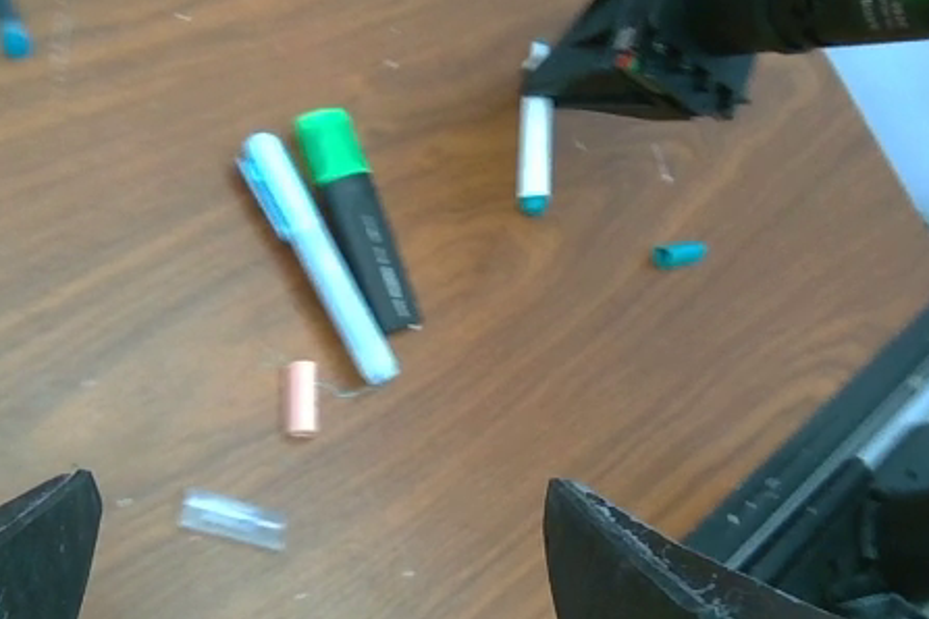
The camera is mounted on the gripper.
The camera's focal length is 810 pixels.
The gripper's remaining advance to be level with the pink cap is 13.0 centimetres.
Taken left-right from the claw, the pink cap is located 1.6 centimetres left.
